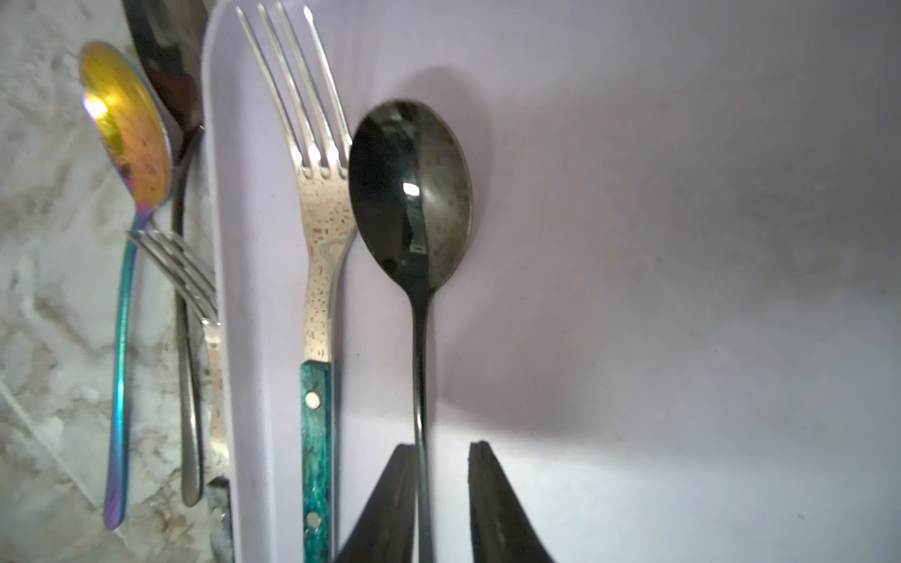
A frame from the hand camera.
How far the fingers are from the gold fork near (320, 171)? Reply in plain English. Straight-line range from the fingertips to the gold fork near (320, 171): 0.100m.
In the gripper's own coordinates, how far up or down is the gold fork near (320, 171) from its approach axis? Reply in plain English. The up/down move of the end effector in its own frame that lines it up with the gold fork near (320, 171) is 0.070m up.
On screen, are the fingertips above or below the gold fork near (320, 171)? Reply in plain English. The fingertips appear below the gold fork near (320, 171) in the picture.
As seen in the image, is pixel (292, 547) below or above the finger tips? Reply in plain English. Pixel (292, 547) appears below the finger tips in the image.
